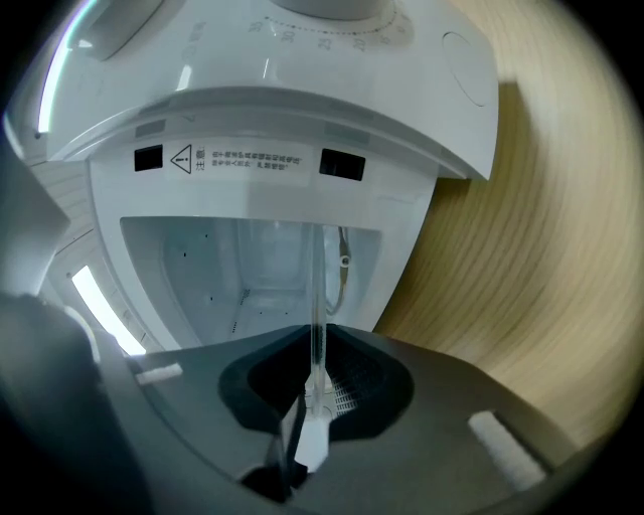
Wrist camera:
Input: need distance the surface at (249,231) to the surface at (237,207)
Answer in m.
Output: Around 0.293 meters.
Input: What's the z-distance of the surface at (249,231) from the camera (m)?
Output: Around 0.327 meters.
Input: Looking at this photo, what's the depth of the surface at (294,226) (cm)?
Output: Around 34.3 centimeters.
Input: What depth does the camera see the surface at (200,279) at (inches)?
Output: Around 7.8 inches.
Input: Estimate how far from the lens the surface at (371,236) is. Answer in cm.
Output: Around 9.8 centimeters.
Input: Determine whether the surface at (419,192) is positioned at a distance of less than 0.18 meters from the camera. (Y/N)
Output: Y.
